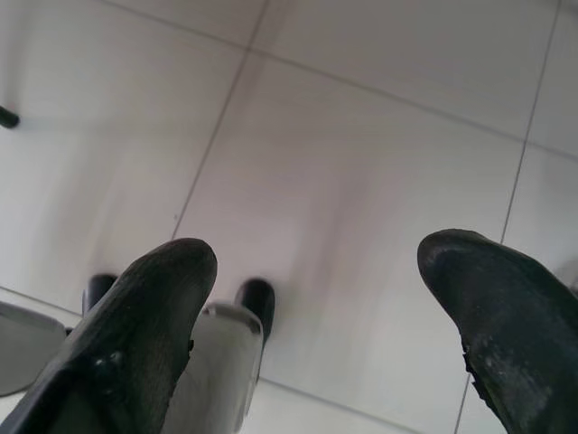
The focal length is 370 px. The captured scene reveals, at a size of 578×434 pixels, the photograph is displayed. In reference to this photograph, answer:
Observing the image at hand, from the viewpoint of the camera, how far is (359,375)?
607 mm

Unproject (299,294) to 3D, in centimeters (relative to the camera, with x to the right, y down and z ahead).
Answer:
(1.9, 14.2, 62.3)

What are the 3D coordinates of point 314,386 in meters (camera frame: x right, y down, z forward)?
(0.044, 0.290, 0.601)

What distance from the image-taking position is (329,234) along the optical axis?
2.118ft

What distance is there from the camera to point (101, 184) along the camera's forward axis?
0.645m

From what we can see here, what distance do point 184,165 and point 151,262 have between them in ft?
1.999

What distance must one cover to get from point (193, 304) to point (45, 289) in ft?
2.131

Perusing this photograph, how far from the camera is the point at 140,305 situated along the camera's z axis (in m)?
0.065

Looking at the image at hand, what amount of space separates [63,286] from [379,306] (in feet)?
1.748

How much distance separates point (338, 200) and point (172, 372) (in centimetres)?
59.9

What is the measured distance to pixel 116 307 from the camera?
0.063 meters

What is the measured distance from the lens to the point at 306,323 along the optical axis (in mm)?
616

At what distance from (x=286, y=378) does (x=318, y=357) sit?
2.44 inches

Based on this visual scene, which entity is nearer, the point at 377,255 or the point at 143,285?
the point at 143,285

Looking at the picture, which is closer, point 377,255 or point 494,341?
point 494,341

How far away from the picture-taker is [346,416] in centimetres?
59.6

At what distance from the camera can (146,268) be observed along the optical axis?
0.075 m

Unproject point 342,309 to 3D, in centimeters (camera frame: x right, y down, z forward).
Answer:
(9.4, 16.8, 62.3)

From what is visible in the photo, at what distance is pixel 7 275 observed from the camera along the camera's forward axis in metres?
0.602

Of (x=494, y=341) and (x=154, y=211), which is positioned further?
(x=154, y=211)

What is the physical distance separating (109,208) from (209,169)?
0.184 m
